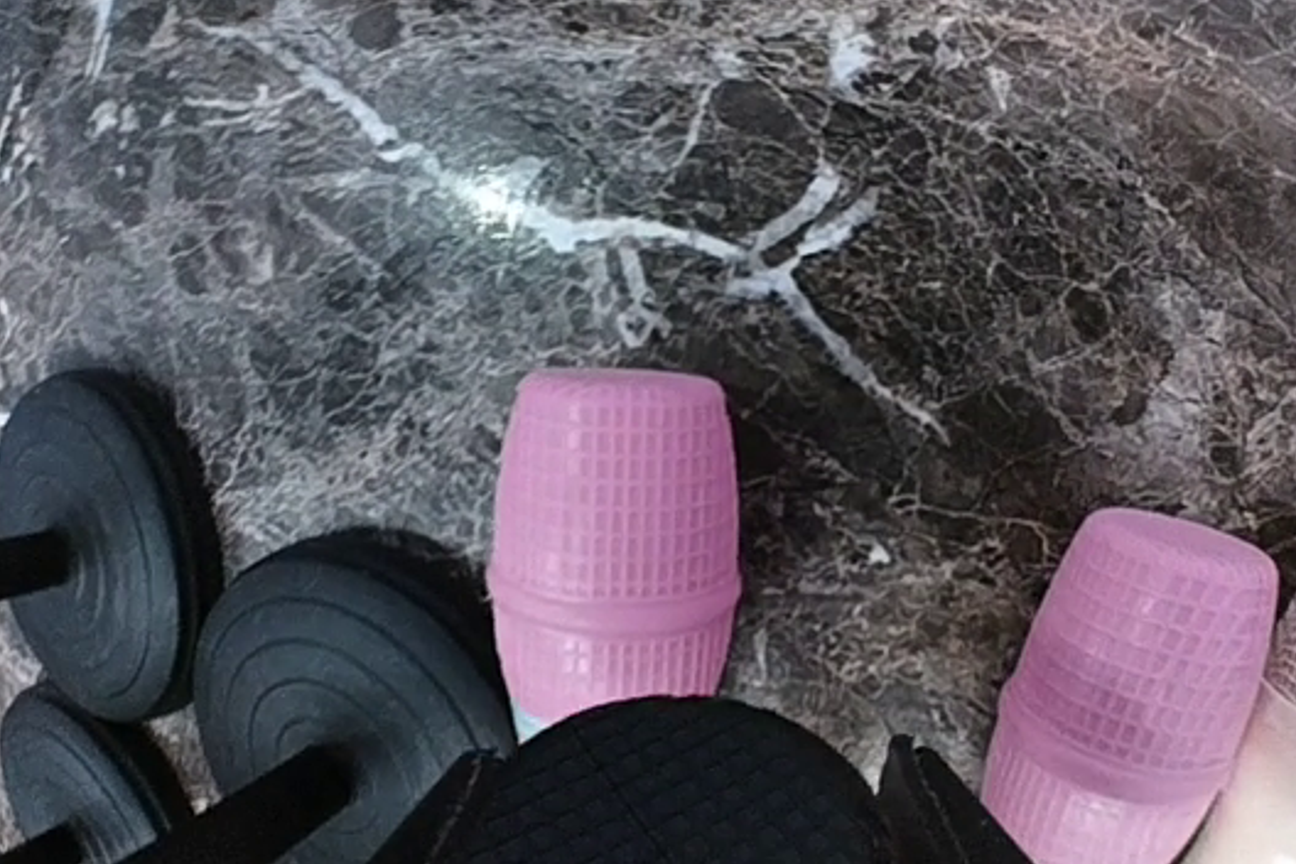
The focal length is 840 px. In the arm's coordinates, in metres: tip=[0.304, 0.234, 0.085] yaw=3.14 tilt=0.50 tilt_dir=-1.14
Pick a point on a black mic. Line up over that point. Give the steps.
Black mic: at (671, 818)
Where the gripper would land: (697, 792)
Error right in the picture: about 0.002 m
Error up in the picture: about 0.008 m (measured parallel to the ground, though from here the point appears below the landing spot)
Picture right, in the arm's axes = (cos(yaw), sin(yaw)) = (cos(3.14), sin(3.14)) = (-1.000, 0.002)
Picture up, in the arm's axes = (-sin(yaw), cos(yaw)) = (-0.002, -1.000)
Move = error right * picture right + error up * picture up = 0.002 * (-1.000, 0.002) + 0.008 * (-0.002, -1.000) = (-0.002, -0.008) m
New position = tip + move = (0.304, 0.234) + (-0.002, -0.008) = (0.302, 0.226) m
Distance to move = sqrt((-0.002)^2 + (-0.008)^2) = 0.008 m
Lined up to begin with (within 0.02 m)? 0.008 < 0.02, so yes
